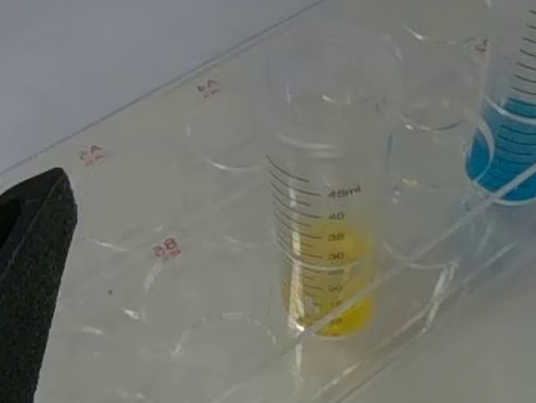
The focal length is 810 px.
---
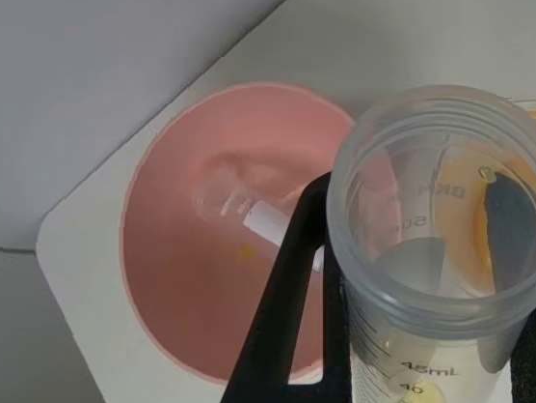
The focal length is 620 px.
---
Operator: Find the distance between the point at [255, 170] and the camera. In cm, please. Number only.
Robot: 37.0
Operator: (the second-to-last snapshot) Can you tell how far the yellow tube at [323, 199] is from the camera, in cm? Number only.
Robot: 17.3
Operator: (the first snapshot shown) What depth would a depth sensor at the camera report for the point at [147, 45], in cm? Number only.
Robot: 33.2
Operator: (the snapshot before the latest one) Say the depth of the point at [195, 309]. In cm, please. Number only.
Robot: 26.8
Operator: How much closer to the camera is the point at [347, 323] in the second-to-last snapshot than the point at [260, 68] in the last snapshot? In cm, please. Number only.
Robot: 18.0
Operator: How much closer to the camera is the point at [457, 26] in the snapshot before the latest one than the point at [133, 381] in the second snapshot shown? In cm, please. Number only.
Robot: 8.3
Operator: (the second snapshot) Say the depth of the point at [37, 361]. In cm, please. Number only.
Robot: 67.1
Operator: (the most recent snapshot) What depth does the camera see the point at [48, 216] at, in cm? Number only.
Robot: 46.7
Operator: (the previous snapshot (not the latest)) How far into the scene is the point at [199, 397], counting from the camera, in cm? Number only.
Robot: 25.3
